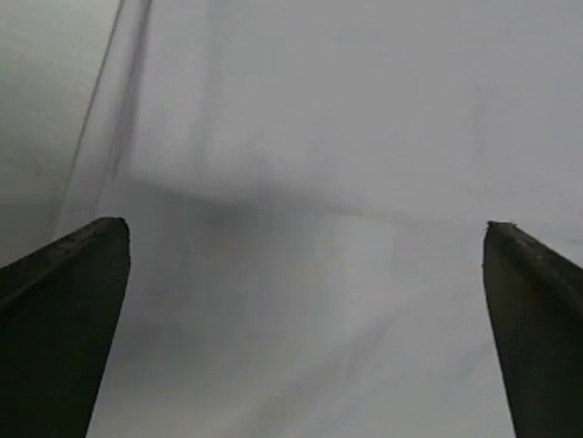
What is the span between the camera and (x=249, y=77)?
0.196m

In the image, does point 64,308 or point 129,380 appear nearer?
point 64,308

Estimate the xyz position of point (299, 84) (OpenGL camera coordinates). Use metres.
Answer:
(0.003, 0.042, -0.203)

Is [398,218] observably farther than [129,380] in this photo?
Yes

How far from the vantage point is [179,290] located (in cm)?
21.1

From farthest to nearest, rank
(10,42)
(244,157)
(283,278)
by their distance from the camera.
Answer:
(283,278)
(244,157)
(10,42)

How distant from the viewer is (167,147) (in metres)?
0.194

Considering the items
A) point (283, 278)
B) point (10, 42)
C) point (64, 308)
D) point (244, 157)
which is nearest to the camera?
point (64, 308)

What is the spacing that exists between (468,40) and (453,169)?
47mm

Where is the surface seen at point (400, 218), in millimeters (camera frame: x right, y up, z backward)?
(39, 0, -236)

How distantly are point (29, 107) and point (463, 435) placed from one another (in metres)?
0.220

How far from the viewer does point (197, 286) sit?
213 mm

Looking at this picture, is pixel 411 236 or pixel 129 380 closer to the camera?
pixel 129 380

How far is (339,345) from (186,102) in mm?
107

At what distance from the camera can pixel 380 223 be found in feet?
0.766

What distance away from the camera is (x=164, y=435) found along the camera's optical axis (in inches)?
8.92

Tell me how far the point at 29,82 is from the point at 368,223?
0.388 feet

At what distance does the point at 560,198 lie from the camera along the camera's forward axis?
0.872ft

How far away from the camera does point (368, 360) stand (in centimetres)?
25.2

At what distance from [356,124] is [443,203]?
0.050 m

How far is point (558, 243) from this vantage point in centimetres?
27.4

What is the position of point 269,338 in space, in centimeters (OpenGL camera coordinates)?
(-0.7, -4.1, -23.1)

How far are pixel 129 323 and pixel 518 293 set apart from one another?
0.127 m
